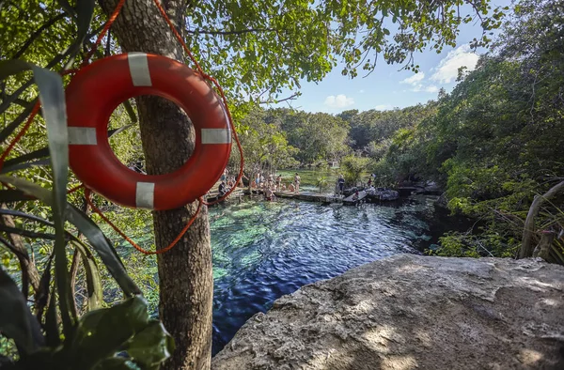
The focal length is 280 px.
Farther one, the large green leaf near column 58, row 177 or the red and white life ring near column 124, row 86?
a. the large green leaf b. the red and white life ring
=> b
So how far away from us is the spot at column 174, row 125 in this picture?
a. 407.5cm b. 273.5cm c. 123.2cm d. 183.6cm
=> c
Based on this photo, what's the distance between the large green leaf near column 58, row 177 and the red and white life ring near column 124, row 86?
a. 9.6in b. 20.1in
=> b
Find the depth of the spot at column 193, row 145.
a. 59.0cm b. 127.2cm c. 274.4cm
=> b
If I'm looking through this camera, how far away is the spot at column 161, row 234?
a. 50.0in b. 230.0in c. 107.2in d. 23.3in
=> a
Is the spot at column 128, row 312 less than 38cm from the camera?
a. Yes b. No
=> b
